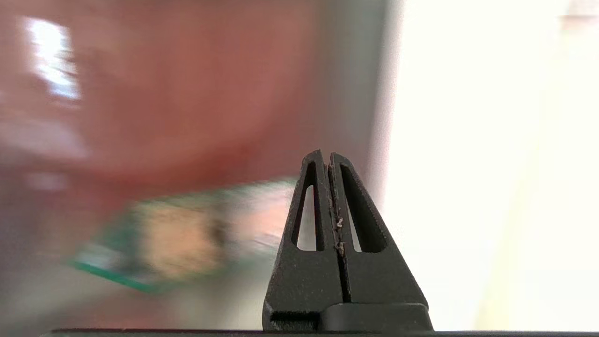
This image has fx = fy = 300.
Say how far the spot at (45, 234) is from the spot at (50, 288). Measure in cm. Answer in JSON.

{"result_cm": 6}

Tell me the distance from the camera to the spot at (17, 214). Measure in cm. Answer in JSON.

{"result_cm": 28}

From this vantage point, how far off is the spot at (48, 252)? Measure in cm. Answer in JSON.

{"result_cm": 30}

Compute the norm of the vector from the spot at (59, 297) to the spot at (68, 315). Measure in cm. Answer in JSON.

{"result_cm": 3}

Distance of the spot at (59, 297) from the lens? Measure in cm. Answer in JSON.

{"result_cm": 32}

Could you work out the distance between the spot at (59, 259) and the spot at (17, 214)? Measure in cm. Answer in JSON.

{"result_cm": 6}

